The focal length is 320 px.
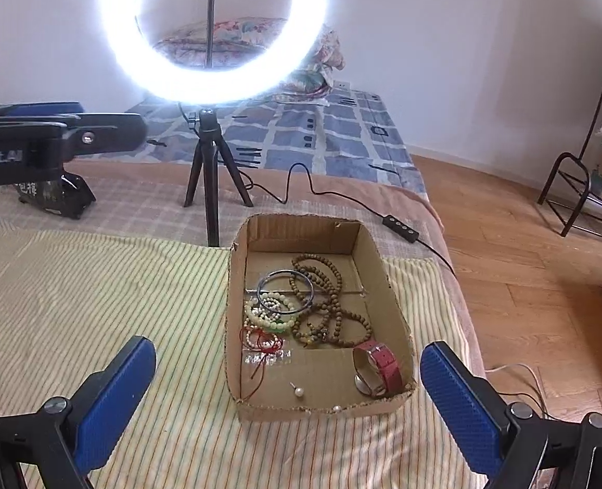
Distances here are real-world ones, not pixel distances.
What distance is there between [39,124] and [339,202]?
0.55m

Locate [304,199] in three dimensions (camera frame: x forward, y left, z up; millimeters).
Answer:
(591, -7, 83)

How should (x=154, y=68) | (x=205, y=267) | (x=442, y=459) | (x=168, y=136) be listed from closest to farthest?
1. (x=442, y=459)
2. (x=154, y=68)
3. (x=205, y=267)
4. (x=168, y=136)

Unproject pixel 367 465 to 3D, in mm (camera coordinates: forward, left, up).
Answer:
(252, -67, -213)

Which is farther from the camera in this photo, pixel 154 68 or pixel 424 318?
pixel 424 318

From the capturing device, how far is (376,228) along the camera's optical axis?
546 millimetres

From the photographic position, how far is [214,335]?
1.144ft

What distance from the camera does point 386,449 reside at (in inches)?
10.46

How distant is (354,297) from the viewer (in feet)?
1.35

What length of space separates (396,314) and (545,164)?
2.03 m

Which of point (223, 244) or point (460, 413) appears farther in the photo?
point (223, 244)

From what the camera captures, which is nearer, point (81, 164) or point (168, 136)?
point (81, 164)

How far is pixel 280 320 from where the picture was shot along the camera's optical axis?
369mm

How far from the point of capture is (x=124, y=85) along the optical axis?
963 millimetres

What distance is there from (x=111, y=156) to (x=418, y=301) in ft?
2.51

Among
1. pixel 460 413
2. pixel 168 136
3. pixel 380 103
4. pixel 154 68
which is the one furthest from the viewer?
pixel 380 103

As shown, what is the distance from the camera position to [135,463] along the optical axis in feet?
0.72

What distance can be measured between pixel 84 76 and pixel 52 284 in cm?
75.9

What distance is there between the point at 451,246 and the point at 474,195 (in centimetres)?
54.1

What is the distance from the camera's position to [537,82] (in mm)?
1278

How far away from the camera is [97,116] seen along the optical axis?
0.11 m

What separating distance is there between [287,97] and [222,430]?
3.746ft

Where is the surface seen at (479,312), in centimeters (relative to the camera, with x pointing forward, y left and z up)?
(85.5, -54.8, -20.5)
